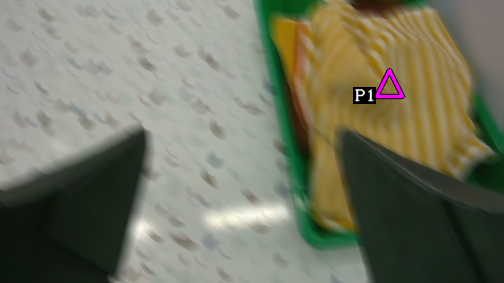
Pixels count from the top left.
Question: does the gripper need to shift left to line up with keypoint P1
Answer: No.

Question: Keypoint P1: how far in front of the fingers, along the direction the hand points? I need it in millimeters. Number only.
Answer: 148

